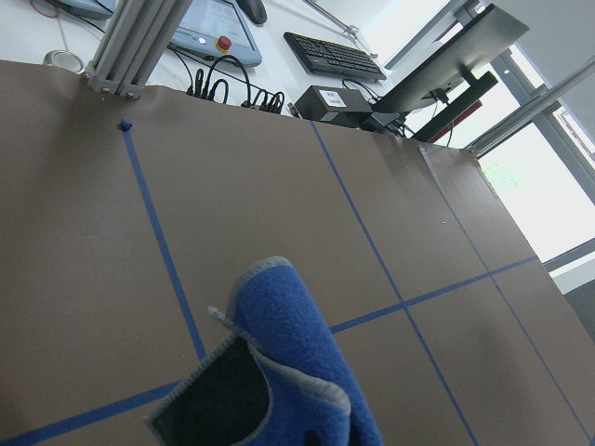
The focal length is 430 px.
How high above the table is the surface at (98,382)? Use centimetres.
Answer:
0.0 cm
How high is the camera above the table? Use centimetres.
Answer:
40.8 cm
